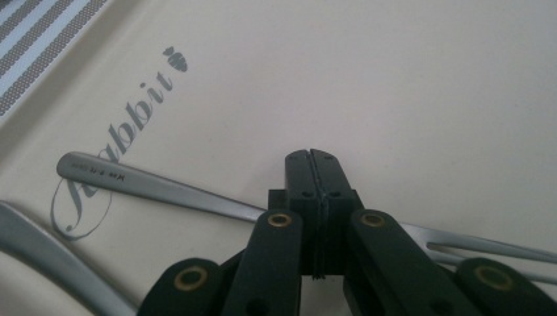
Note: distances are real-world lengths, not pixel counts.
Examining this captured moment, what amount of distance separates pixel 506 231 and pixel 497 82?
62 mm

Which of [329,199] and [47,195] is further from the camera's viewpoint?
[47,195]

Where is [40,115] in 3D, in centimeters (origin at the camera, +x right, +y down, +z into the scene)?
(-11.8, -2.1, 14.0)

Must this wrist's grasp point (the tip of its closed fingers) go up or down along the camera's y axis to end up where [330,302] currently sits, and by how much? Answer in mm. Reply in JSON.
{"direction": "down", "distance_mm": 37}

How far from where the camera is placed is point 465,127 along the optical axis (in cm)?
11.3

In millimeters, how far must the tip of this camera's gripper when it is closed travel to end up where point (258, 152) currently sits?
23

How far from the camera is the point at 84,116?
0.141 m

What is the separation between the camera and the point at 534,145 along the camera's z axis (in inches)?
4.21

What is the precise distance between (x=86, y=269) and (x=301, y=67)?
12.4 centimetres

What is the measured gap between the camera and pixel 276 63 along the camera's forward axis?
0.451ft

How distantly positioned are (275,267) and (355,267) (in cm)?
2.5

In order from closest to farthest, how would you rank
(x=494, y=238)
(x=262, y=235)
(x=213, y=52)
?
1. (x=262, y=235)
2. (x=494, y=238)
3. (x=213, y=52)

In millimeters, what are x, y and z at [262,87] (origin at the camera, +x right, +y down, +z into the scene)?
(-7, -32, 134)

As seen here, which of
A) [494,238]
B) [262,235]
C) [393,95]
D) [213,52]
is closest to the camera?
[262,235]

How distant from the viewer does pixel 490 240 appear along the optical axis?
99 millimetres

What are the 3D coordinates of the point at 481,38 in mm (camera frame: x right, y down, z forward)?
(92, -53, 128)

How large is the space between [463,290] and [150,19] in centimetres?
18.4

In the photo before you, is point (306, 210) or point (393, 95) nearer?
point (306, 210)

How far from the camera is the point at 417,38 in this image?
0.434 ft

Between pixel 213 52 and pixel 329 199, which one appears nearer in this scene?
pixel 329 199

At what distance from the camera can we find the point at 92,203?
12.3cm

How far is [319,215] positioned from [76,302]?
3.99 inches

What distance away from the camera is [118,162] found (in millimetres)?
129

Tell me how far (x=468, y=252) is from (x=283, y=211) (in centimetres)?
6.9

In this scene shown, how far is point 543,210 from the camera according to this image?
0.323ft

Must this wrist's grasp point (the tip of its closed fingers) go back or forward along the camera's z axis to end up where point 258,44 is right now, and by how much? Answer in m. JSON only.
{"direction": "forward", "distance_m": 0.031}

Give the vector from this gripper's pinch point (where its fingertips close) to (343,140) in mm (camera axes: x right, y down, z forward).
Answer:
(17, -14, 6)
